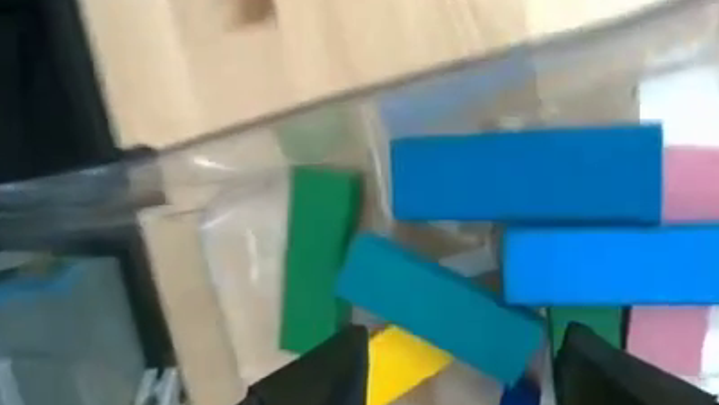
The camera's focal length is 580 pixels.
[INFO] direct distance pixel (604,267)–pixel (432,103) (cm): 9.0
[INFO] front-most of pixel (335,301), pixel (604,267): pixel (604,267)
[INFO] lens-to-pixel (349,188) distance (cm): 22.4
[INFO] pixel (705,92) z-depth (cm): 18.9
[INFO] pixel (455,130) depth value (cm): 22.3
